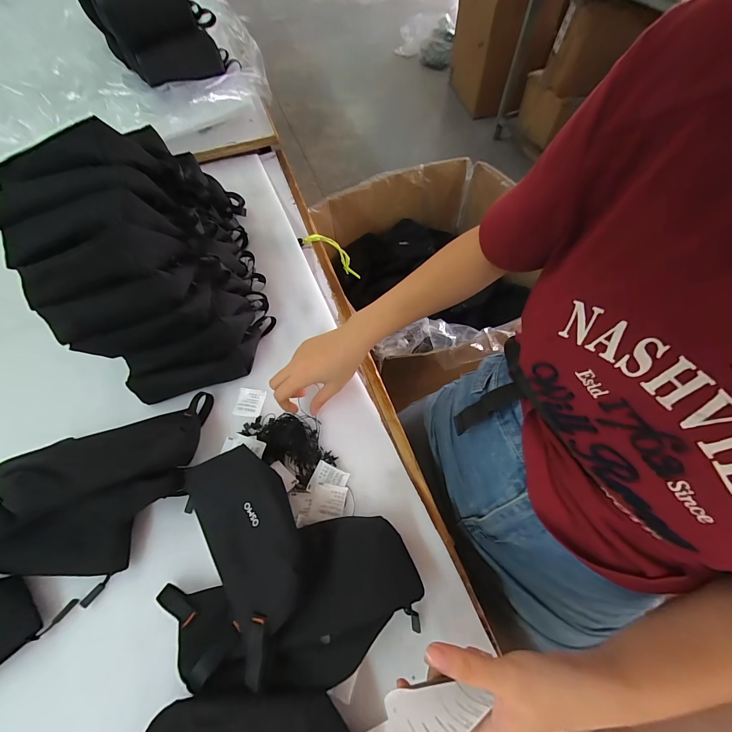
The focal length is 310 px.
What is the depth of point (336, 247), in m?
0.639
